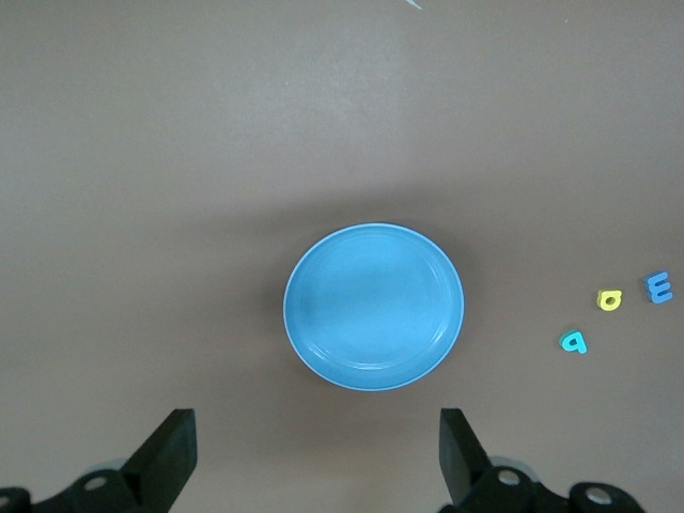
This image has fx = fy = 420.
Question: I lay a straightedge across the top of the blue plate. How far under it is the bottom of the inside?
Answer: 2 cm

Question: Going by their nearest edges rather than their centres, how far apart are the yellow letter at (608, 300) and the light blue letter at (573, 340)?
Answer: 4 cm

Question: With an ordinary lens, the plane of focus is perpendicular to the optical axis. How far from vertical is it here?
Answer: 76°

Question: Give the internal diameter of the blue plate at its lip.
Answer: 19 cm

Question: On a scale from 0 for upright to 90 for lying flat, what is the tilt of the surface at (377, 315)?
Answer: 88°

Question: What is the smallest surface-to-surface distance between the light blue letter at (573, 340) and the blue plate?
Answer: 14 cm

